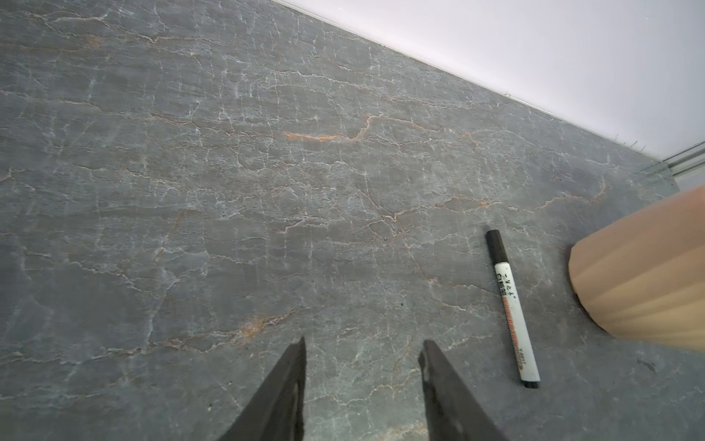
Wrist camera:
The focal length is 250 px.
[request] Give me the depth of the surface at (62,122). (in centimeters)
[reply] Approx. 19.3 centimeters
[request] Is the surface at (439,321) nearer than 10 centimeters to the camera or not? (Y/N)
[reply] N
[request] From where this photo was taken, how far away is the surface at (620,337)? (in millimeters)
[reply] Approx. 263 millimeters
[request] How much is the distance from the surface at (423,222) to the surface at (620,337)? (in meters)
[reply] Approx. 0.240 meters
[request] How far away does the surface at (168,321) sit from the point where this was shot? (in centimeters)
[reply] Approx. 16.6 centimeters
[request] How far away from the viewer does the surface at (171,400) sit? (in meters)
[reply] Approx. 0.152 meters
